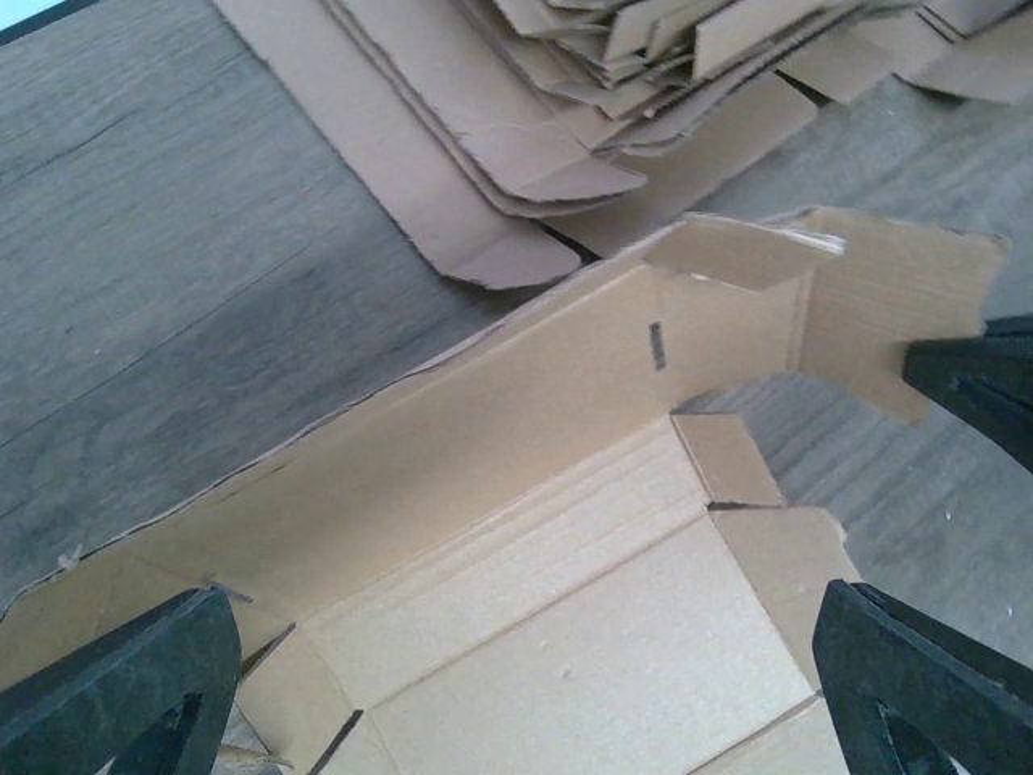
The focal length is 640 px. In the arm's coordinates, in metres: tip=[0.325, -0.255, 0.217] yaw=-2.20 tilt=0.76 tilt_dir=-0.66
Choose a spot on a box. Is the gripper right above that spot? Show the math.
Box: pixel (551, 573)
Spot straight below the gripper: (515, 611)
Offset right in the image ~ 0.016 m
Offset up in the image ~ 0.015 m
Image right, in the arm's axes = (cos(yaw), sin(yaw)) = (cos(-2.20), sin(-2.20)) = (-0.589, -0.808)
Image up, in the arm's axes = (-sin(yaw), cos(yaw)) = (0.808, -0.589)
Move = offset right * image right + offset up * image up = 0.016 * (-0.589, -0.808) + 0.015 * (0.808, -0.589) = (0.003, -0.022) m
New position = tip + move = (0.325, -0.255) + (0.003, -0.022) = (0.328, -0.277) m
Distance to move = sqrt(0.003**2 + (-0.022)**2) = 0.022 m
Lined up (within 0.02 m)? 0.022 >= 0.02, so no
